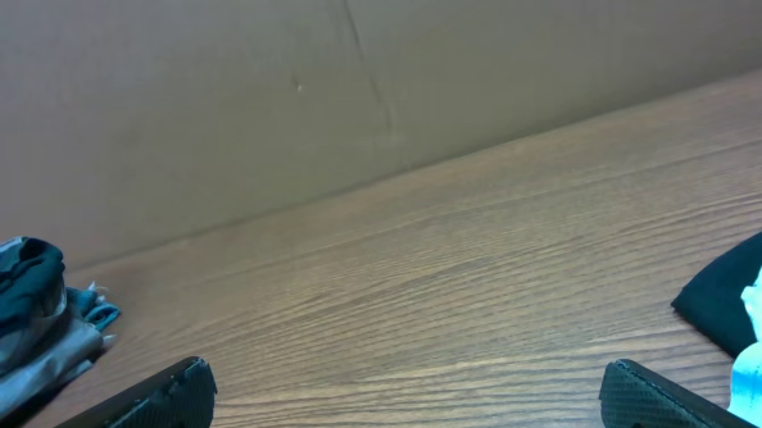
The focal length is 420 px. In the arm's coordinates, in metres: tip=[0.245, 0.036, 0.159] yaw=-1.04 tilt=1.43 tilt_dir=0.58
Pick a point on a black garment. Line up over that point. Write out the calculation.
Black garment: at (708, 303)
Where the gripper would land: below the picture
Offset right in the picture: about 0.146 m
Offset up in the picture: about 0.136 m
Picture right, in the arm's axes = (cos(yaw), sin(yaw)) = (cos(-1.04), sin(-1.04)) = (0.506, -0.862)
Picture up, in the arm's axes = (-sin(yaw), cos(yaw)) = (0.862, 0.506)
Move = offset right * picture right + offset up * picture up = 0.146 * (0.506, -0.862) + 0.136 * (0.862, 0.506) = (0.191, -0.057) m
New position = tip + move = (0.245, 0.036) + (0.191, -0.057) = (0.436, -0.021) m
Length of the move = sqrt(0.191^2 + (-0.057)^2) = 0.199 m
Lined up already (within 0.02 m)? 0.199 >= 0.02, so no
